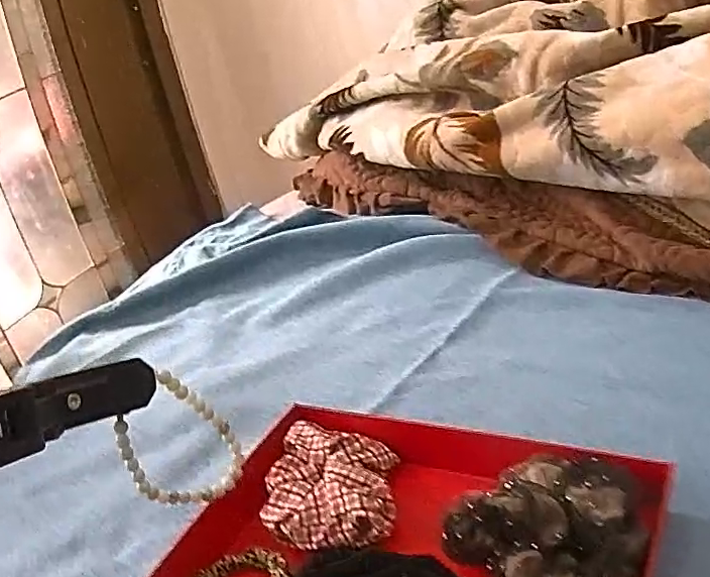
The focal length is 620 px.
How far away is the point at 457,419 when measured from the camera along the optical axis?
396 mm

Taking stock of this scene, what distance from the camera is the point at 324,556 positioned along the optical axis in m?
0.303

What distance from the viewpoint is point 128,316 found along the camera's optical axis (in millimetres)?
695

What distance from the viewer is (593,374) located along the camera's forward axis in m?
0.404

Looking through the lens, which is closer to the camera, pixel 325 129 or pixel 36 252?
pixel 325 129

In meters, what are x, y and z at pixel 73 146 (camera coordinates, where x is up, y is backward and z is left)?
(0.286, -1.045, 0.516)

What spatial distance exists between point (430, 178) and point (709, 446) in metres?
0.467

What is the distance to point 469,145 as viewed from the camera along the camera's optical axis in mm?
556

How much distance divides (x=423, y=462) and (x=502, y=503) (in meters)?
0.108

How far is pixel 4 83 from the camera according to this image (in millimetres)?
926

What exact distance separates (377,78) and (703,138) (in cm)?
41.2

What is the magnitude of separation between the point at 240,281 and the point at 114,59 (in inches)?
27.07

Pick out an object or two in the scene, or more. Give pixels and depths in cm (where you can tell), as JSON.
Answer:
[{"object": "grey scrunchie", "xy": [549, 524], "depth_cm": 24.4}, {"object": "red tray", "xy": [644, 532], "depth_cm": 23.5}, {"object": "red checked scrunchie", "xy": [329, 492], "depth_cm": 31.0}, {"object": "bead bracelet", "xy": [187, 446]}]

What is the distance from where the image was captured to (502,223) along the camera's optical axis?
58.7cm

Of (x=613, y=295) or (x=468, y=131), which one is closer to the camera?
(x=613, y=295)

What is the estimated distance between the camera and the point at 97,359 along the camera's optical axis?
61.7cm

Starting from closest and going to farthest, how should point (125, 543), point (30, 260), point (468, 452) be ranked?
point (468, 452)
point (125, 543)
point (30, 260)

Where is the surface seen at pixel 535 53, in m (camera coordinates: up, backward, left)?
(0.232, -0.549, -0.158)
